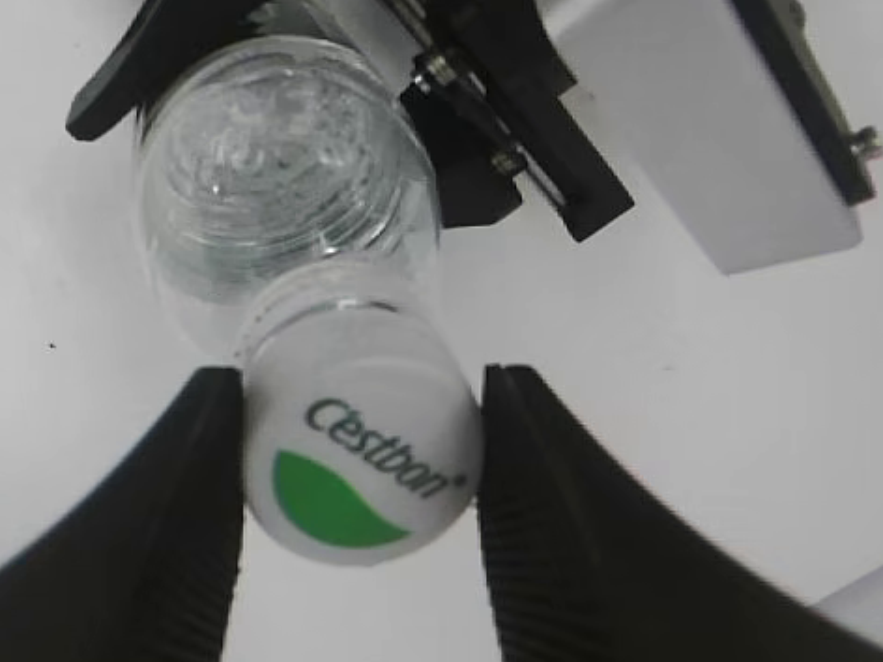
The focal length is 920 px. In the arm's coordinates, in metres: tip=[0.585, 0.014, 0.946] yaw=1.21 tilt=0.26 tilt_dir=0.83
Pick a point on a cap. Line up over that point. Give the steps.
Cap: pixel (360, 459)
Going straight down, the gripper lands at: (366, 438)
Error right in the picture ~ -0.002 m
Error up in the picture ~ -0.001 m
Picture right, in the arm's axes = (cos(yaw), sin(yaw)) = (cos(1.21), sin(1.21)) = (0.353, 0.936)
Picture up, in the arm's axes = (-sin(yaw), cos(yaw)) = (-0.936, 0.353)
Move = error right * picture right + error up * picture up = -0.002 * (0.353, 0.936) + (-0.001) * (-0.936, 0.353) = (0.000, -0.002) m
Goal = tip + move = (0.585, 0.014) + (0.000, -0.002) = (0.585, 0.012) m
Length of the move = sqrt(0.000**2 + (-0.002)**2) = 0.002 m
Already lined up (within 0.02 m)? 0.002 < 0.02, so yes
